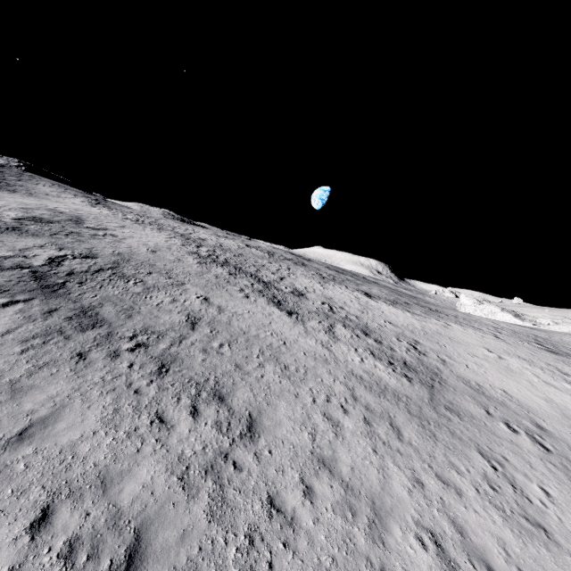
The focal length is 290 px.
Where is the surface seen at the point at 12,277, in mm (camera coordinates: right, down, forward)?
(-13478, -375, 14117)

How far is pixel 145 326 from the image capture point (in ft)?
44.0

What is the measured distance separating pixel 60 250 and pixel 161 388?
54.5ft

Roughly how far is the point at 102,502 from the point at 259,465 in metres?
3.74

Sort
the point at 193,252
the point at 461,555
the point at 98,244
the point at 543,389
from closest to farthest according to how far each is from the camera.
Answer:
the point at 461,555 < the point at 543,389 < the point at 98,244 < the point at 193,252

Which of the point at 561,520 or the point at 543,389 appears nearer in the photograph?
the point at 561,520

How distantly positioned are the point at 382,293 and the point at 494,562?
41.1 meters

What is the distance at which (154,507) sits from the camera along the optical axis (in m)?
6.32

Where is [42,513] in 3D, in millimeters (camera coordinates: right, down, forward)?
(-4813, 4513, 5652)

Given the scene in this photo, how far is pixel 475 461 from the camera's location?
1044 centimetres

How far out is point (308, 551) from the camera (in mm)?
6320

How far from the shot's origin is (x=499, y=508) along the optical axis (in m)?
8.72

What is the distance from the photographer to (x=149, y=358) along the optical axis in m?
11.2

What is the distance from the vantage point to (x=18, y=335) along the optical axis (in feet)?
33.7

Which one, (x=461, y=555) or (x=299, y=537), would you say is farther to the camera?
(x=461, y=555)

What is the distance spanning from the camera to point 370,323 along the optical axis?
79.4 feet

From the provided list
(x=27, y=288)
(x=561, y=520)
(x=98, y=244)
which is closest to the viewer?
(x=561, y=520)

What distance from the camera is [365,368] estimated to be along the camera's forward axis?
15.4 metres

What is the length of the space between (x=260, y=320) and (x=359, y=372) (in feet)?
22.2

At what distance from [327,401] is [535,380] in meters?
17.1

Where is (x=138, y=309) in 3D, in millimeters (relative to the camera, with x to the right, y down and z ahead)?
(-7687, 1238, 14953)

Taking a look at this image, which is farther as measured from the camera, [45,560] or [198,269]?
[198,269]

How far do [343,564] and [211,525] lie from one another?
3.05 m
